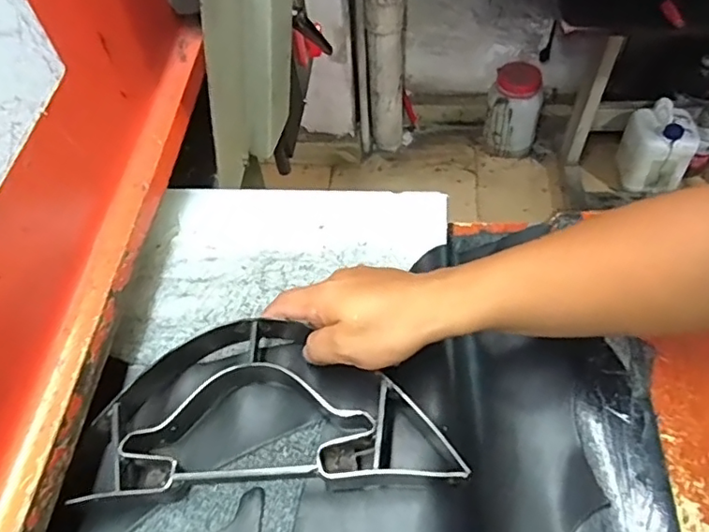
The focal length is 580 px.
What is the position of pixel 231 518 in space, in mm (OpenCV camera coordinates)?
(-81, 167, 380)

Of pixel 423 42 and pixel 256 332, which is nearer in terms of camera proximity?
pixel 256 332

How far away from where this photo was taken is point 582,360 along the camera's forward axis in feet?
1.482

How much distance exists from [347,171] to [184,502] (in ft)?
5.566

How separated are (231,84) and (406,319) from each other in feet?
1.204

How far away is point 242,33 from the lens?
0.565 meters

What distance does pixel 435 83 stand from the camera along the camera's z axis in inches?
79.30

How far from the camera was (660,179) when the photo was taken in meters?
1.753

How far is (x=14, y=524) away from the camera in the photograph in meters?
0.319

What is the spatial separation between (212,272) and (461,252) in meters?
0.225

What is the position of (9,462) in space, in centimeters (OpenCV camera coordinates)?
(-20.5, 11.7, 34.3)

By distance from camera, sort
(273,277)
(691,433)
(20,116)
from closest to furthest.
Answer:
(20,116) → (691,433) → (273,277)

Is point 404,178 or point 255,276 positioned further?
point 404,178

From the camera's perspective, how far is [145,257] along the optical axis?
0.509 m

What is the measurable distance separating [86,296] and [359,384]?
0.203 metres

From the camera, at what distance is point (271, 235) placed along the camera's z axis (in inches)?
20.48

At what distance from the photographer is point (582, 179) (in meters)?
1.869

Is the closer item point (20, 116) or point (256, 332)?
point (20, 116)

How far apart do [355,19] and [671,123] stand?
0.979m

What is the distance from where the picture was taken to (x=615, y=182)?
1898mm

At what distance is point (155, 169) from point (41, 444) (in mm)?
233

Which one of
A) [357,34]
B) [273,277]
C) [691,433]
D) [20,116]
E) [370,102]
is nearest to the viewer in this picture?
[20,116]

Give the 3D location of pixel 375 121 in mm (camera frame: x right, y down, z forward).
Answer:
(71, -501, 1993)
